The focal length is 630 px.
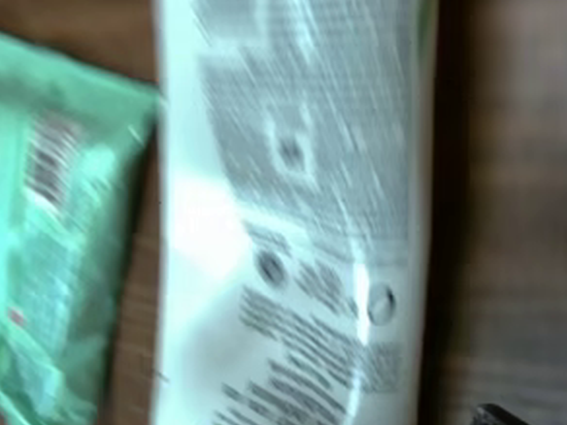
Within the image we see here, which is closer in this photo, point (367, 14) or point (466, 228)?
point (367, 14)

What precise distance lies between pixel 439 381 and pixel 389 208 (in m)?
0.052

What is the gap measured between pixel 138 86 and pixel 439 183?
0.085m

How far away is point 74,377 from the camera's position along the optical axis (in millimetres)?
192

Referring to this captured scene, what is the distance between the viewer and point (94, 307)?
18.6cm

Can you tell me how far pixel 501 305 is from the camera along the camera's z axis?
13.3 cm

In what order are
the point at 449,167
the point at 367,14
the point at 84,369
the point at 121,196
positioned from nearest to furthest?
1. the point at 367,14
2. the point at 449,167
3. the point at 121,196
4. the point at 84,369

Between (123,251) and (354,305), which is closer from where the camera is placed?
(354,305)

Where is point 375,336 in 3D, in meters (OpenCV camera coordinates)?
(0.017, 0.023, 0.118)

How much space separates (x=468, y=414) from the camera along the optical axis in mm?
143

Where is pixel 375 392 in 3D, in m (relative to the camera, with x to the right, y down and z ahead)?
(0.017, 0.034, 0.122)

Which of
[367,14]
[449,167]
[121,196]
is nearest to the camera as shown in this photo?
[367,14]

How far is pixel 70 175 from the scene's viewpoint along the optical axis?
167 mm

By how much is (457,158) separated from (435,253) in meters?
0.021

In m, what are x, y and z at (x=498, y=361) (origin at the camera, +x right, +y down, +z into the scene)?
(0.044, 0.031, 0.137)

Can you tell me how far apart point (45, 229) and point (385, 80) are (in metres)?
0.114

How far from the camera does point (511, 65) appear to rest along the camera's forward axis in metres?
0.121

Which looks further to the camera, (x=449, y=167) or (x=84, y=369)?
(x=84, y=369)

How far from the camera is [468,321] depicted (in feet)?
0.453

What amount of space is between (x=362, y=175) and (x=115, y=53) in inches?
3.73

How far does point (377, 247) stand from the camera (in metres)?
0.114

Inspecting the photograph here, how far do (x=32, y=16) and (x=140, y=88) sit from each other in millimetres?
52

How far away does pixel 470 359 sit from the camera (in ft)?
0.459
